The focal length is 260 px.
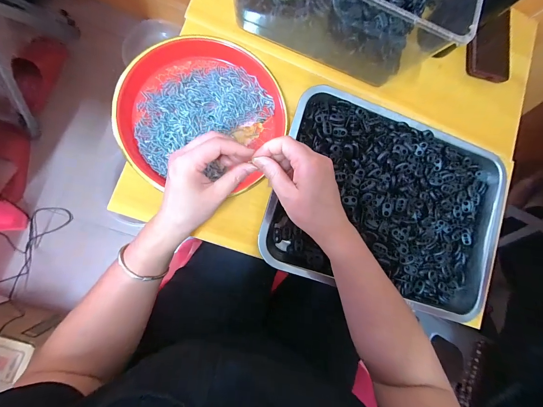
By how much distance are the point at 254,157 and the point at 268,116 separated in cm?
14.5

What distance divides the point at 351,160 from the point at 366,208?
71 mm

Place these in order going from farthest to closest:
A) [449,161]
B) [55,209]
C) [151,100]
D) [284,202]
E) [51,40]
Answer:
[51,40]
[55,209]
[449,161]
[151,100]
[284,202]

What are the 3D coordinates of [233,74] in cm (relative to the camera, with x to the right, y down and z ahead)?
(-5.6, -19.1, 38.2)

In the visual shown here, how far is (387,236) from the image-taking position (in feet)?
1.17

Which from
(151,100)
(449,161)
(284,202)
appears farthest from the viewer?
(449,161)

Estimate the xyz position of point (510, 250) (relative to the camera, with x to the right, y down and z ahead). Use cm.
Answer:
(75.7, 14.8, 81.8)

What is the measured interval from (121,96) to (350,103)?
0.31 m

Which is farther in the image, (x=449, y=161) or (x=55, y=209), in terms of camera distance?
(x=55, y=209)

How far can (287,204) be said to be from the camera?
0.26m

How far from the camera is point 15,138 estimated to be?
2.591 feet

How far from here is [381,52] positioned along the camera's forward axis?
0.39 meters

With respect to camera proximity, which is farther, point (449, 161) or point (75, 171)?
point (75, 171)

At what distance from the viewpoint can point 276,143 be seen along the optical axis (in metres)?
0.27

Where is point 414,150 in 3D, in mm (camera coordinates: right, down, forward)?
(211, -78, 382)

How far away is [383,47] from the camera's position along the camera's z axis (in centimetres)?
38.6

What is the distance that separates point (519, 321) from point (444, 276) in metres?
0.57

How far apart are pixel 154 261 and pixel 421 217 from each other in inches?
14.07

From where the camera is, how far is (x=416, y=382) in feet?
0.89

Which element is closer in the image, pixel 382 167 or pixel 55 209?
pixel 382 167

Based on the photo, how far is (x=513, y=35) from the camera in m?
0.50

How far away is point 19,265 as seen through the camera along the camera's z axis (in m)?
0.73

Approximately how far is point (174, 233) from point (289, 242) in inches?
7.10
